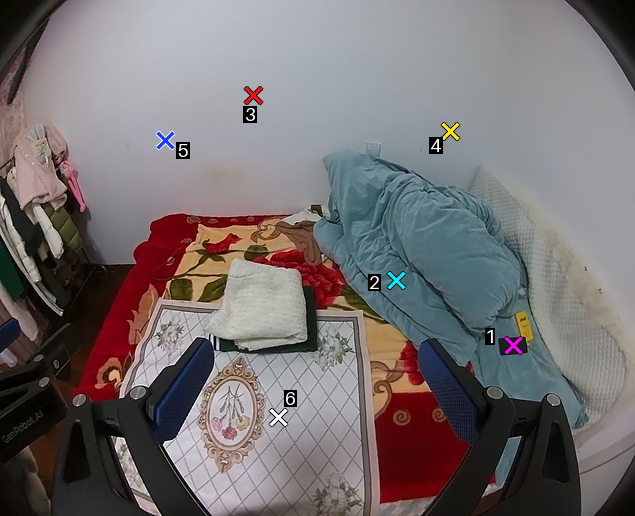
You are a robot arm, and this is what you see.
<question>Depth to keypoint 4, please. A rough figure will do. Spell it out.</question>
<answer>one hundred six centimetres</answer>
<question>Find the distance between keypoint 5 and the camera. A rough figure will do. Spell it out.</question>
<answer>one hundred four centimetres</answer>
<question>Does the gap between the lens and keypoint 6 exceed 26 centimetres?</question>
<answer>yes</answer>
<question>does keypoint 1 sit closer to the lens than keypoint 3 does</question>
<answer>yes</answer>
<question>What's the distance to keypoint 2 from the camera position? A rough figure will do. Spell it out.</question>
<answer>eighty-five centimetres</answer>
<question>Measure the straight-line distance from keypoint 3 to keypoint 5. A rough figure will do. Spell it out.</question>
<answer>fifty-seven centimetres</answer>
